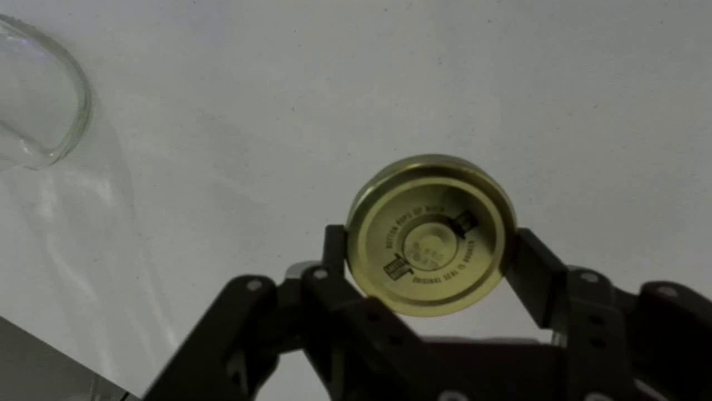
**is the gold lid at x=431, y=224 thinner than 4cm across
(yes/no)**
No

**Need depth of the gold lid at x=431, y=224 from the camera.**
About 14.9cm

